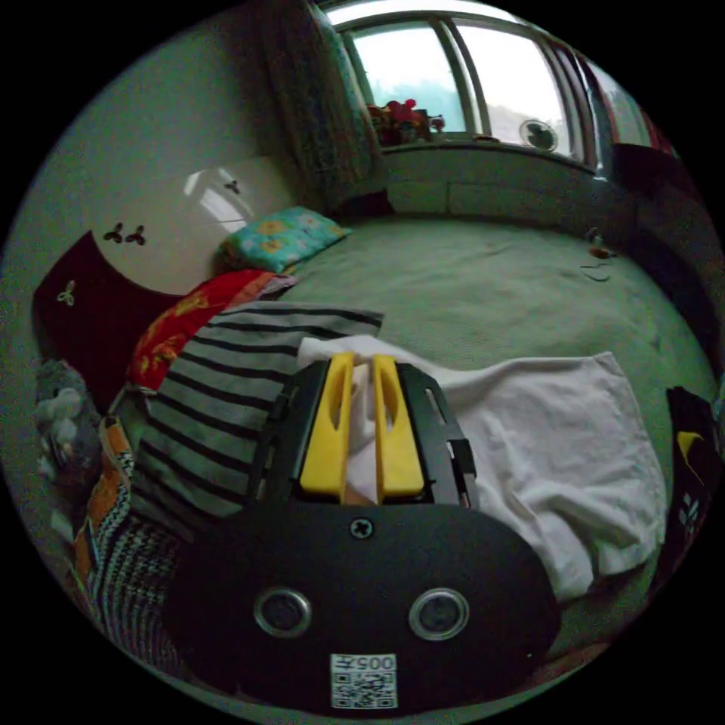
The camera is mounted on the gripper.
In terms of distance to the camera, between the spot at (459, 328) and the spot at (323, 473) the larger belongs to the spot at (459, 328).
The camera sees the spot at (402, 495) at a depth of 2.4 inches.
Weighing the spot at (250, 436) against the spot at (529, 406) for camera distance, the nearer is the spot at (250, 436).
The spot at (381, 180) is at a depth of 40.5 inches.
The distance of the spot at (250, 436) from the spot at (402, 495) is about 8.1 inches.
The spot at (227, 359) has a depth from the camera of 10.4 inches.
